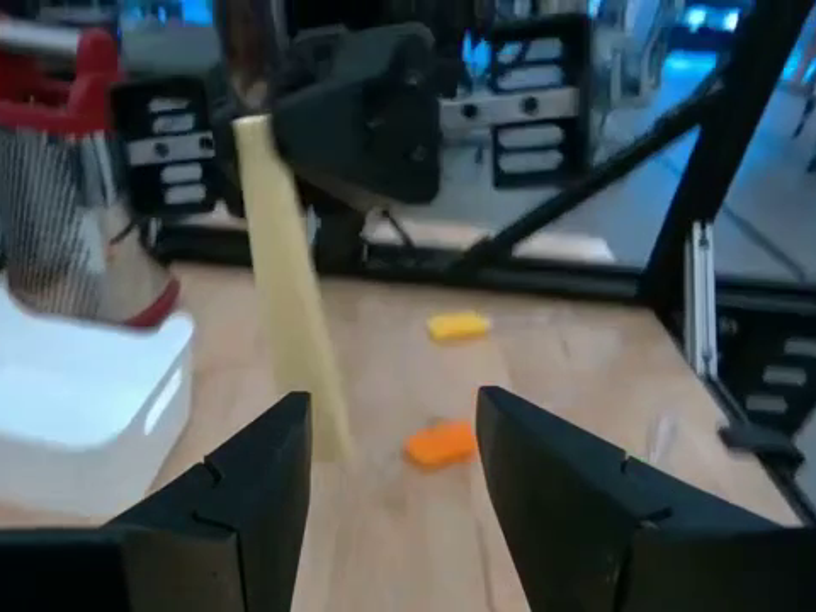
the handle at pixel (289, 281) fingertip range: 52 mm.
